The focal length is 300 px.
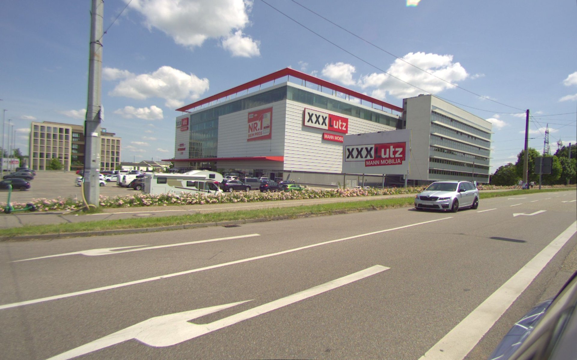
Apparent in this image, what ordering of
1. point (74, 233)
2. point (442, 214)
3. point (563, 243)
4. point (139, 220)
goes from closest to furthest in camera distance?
1. point (563, 243)
2. point (74, 233)
3. point (139, 220)
4. point (442, 214)

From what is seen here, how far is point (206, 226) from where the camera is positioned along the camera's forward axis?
9.02 meters

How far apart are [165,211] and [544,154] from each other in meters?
76.1

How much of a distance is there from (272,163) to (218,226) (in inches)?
2694

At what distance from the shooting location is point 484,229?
8.61 m

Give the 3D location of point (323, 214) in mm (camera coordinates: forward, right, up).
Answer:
(11960, 1546, -1464)

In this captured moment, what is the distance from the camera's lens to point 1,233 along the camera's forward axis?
735 cm

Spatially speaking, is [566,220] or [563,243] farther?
[566,220]

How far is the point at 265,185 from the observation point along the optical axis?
146ft

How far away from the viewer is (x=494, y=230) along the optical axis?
844 centimetres

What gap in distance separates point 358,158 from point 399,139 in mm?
4899

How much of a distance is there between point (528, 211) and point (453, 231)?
826cm

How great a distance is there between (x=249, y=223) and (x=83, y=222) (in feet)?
15.7

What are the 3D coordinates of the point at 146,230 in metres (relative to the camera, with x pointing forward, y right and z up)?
(8.30, -3.84, -1.45)

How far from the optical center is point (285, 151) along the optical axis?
73.9 metres

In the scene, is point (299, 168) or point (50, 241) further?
point (299, 168)

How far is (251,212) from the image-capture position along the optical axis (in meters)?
10.8

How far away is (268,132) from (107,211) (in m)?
68.2

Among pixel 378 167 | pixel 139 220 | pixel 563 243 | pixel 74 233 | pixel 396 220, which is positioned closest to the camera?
pixel 563 243

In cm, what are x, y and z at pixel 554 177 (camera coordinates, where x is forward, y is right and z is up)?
(6800, 6154, -24)

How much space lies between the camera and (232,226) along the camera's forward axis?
930 cm

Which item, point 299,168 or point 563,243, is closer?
point 563,243

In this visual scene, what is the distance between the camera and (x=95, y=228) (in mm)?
7983
